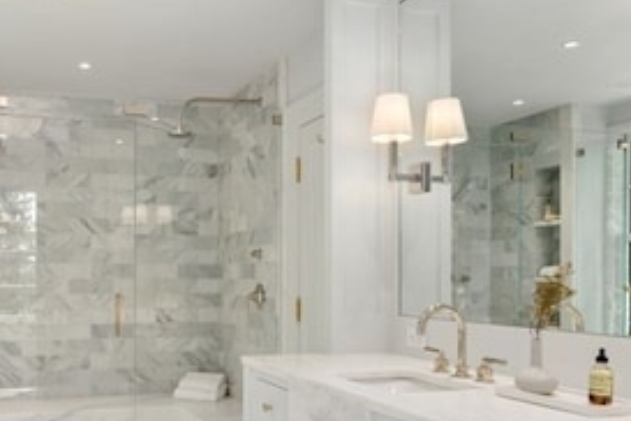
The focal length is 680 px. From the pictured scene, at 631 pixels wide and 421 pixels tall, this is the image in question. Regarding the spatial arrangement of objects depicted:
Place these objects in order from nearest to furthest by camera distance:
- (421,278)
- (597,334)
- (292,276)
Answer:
(597,334)
(421,278)
(292,276)

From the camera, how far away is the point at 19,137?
4034 mm

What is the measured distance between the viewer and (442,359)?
252 cm

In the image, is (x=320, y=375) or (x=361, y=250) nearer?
(x=320, y=375)

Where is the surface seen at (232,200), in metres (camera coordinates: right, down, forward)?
(-0.56, -0.06, 4.47)

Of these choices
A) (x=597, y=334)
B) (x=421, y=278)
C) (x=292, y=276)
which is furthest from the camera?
(x=292, y=276)

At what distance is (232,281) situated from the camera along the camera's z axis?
4430mm

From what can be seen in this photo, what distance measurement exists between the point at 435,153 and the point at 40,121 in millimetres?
2501

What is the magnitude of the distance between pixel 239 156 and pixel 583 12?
8.24 feet

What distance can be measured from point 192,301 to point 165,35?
5.60 ft

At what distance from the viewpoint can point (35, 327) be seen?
3.93 m

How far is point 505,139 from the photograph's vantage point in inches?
99.5

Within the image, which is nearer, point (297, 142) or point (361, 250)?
point (361, 250)

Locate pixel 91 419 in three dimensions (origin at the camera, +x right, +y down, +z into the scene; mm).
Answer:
(-1383, 1293, 3957)

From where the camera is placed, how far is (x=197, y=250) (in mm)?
4415

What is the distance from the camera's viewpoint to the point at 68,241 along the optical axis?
407 cm

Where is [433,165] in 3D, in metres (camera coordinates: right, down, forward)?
(0.45, -0.17, 2.88)

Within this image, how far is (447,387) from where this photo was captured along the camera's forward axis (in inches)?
92.0

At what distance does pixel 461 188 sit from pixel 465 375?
719 mm

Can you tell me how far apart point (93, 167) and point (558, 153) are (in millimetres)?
2815

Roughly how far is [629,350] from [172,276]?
2.92 meters

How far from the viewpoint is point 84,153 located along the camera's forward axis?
4150 mm
